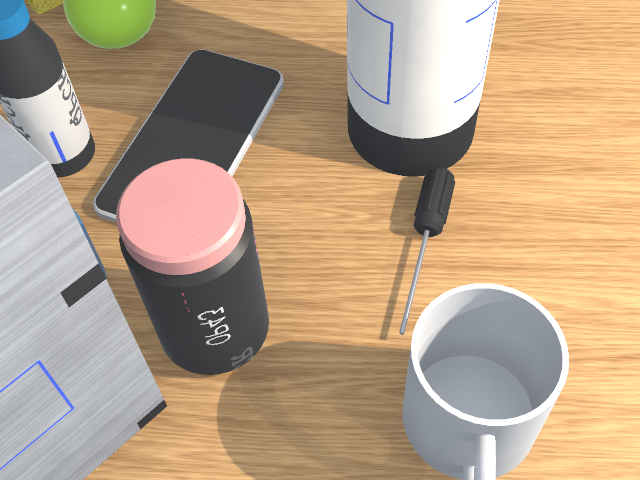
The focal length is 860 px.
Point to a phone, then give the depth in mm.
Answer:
[198,120], 596 mm

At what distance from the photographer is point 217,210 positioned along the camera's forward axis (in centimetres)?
40.8

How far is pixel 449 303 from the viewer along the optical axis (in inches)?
17.22

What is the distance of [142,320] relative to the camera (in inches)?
20.57

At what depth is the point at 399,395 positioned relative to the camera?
1.612ft

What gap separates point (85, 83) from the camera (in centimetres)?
63.0

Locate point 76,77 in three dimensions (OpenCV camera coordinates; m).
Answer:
(-0.180, -0.120, 0.633)

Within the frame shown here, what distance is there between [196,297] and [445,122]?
8.11 inches

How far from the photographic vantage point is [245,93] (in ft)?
1.997

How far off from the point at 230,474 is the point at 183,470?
2.6cm

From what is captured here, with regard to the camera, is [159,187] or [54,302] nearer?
[54,302]

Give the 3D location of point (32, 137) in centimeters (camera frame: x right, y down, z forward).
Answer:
(-18.4, -6.5, 54.8)

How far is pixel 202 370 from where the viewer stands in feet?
1.609

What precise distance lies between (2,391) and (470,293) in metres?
0.226

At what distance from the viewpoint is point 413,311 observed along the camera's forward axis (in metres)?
0.520

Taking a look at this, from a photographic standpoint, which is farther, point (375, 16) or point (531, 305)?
point (375, 16)

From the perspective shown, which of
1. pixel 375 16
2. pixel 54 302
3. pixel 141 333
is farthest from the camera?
pixel 141 333

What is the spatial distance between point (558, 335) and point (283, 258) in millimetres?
191
